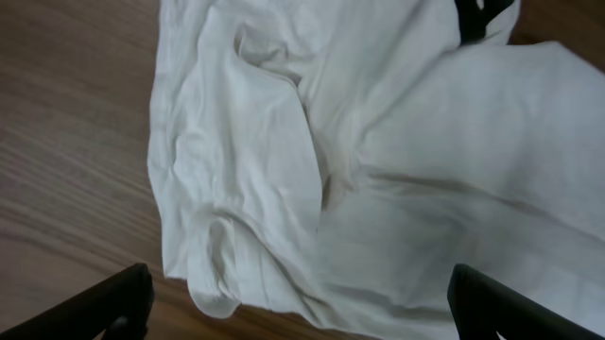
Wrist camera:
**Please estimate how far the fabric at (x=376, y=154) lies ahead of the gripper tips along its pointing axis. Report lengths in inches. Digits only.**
6.3

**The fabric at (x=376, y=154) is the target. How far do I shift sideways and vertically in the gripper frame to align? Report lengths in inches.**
2.4 right and 1.0 down

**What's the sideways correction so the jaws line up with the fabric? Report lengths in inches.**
2.4 right

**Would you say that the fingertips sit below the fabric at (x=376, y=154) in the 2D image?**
yes

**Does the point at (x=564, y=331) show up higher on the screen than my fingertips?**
no

